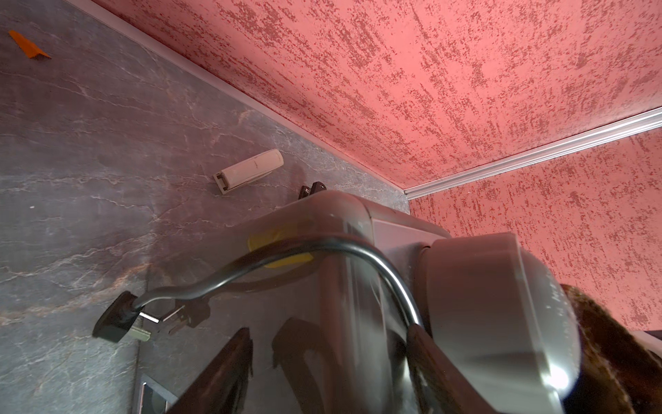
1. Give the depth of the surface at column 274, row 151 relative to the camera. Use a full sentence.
Measured from the camera, the surface at column 274, row 151 is 14.6 inches away.
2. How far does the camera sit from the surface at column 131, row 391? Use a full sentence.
The depth of the surface at column 131, row 391 is 8.8 inches.
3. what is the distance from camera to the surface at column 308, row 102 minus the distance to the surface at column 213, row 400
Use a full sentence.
Taking the surface at column 213, row 400 as the reference, the surface at column 308, row 102 is farther away by 15.6 inches.
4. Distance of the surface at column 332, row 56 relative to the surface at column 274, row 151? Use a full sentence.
The 3D distance between the surface at column 274, row 151 and the surface at column 332, row 56 comes to 6.6 inches.
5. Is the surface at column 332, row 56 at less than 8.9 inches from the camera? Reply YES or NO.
NO
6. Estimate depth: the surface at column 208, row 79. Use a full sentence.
In this image, the depth of the surface at column 208, row 79 is roughly 14.4 inches.
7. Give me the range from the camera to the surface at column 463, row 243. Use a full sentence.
From the lens, the surface at column 463, row 243 is about 4.0 inches away.
